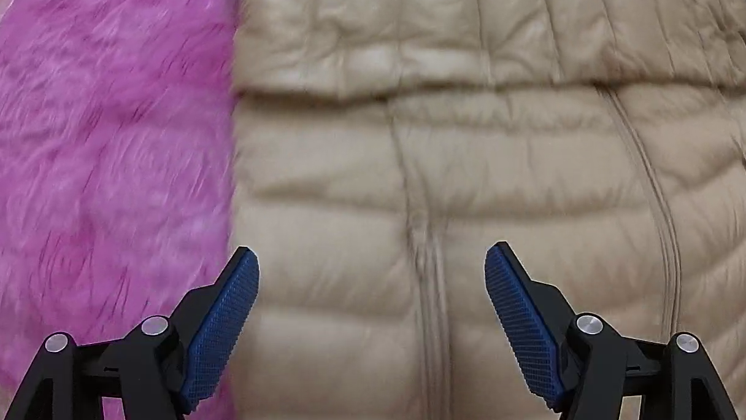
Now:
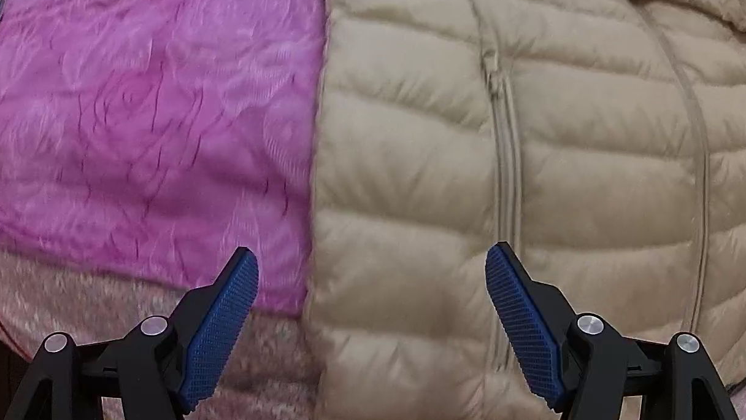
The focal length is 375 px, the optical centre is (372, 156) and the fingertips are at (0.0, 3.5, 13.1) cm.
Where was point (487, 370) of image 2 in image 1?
out of view
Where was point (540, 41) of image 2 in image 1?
[481, 195]
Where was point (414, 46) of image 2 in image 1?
[326, 232]
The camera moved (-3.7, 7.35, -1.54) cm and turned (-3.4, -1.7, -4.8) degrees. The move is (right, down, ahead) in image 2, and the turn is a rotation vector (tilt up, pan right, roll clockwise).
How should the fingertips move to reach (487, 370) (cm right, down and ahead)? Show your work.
Match in image 1: out of view, so can't triangulate
Depth by eye ≈ 14.2 cm
Right of the camera ≈ 5.2 cm
Down from the camera ≈ 9.6 cm
From the fingertips = (right, down, depth) − fingertips = (5.2, 9.6, 14.2) − (0.0, 3.5, 13.1) = (5.2, 6.1, 1.1) cm
Between the fingers? no
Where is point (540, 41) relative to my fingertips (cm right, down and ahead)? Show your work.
Match in image 1: (481, 195)
Lens distortion: too large to triangulate
Depth by eye ≈ 17.8 cm
Right of the camera ≈ 9.0 cm
Down from the camera ≈ -6.1 cm
From the fingertips = (right, down, depth) − fingertips = (9.0, -6.1, 17.8) − (0.0, 3.5, 13.1) = (9.0, -9.6, 4.7) cm
Between the fingers? no
